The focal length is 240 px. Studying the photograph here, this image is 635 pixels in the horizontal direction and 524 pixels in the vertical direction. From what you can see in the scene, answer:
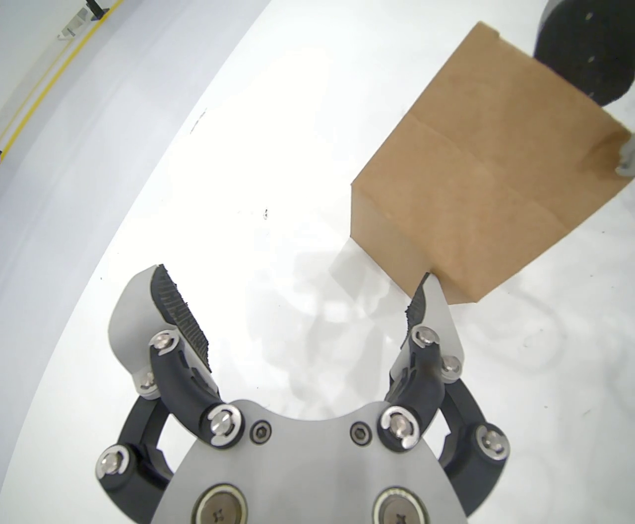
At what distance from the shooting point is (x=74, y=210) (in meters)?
1.166

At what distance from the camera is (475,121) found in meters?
0.095

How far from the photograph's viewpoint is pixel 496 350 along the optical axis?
163mm

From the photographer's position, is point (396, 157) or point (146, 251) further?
point (146, 251)

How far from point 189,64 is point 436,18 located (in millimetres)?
1616

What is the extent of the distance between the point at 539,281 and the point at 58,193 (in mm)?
1933

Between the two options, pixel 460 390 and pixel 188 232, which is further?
pixel 188 232

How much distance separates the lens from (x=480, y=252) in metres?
0.101

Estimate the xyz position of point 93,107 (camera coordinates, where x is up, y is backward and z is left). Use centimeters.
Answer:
(99.9, -135.6, 134.6)

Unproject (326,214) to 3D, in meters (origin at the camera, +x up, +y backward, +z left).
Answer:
(0.047, -0.209, -0.015)

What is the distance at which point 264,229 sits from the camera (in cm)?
21.6

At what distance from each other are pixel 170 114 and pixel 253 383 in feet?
5.055

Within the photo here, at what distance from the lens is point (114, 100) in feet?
4.359

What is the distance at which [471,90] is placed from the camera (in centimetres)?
9.3

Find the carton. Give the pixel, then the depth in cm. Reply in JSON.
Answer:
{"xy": [486, 198], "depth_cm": 9.8}

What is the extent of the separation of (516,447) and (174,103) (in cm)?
171.7

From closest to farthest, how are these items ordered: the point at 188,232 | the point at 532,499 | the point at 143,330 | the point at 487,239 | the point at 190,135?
the point at 143,330 → the point at 487,239 → the point at 532,499 → the point at 188,232 → the point at 190,135

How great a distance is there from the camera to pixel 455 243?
100mm
